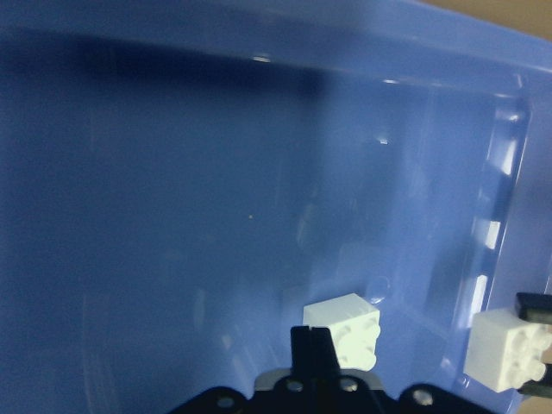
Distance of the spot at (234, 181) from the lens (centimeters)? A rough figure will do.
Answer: I'd estimate 16 cm.
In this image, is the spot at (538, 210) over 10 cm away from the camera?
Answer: Yes.
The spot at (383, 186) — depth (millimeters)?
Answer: Somewhere near 200 mm.
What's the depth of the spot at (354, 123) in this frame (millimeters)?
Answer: Its depth is about 180 mm.
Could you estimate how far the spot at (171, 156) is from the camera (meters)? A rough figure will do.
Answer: Roughly 0.14 m from the viewpoint.
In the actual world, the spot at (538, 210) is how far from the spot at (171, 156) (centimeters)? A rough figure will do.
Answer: Somewhere around 24 cm.
